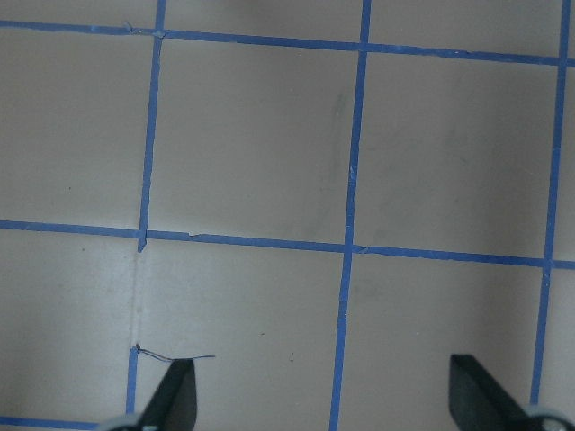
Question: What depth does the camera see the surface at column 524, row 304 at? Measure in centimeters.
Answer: The depth of the surface at column 524, row 304 is 49.8 cm.

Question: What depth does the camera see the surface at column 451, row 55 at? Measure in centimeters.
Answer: The depth of the surface at column 451, row 55 is 49.3 cm.

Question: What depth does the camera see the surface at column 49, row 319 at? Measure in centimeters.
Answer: The depth of the surface at column 49, row 319 is 50.4 cm.

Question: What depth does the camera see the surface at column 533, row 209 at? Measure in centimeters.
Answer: The depth of the surface at column 533, row 209 is 49.5 cm.

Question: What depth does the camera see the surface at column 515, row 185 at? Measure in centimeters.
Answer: The depth of the surface at column 515, row 185 is 49.5 cm.

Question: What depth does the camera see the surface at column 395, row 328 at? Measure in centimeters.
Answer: The depth of the surface at column 395, row 328 is 50.0 cm.

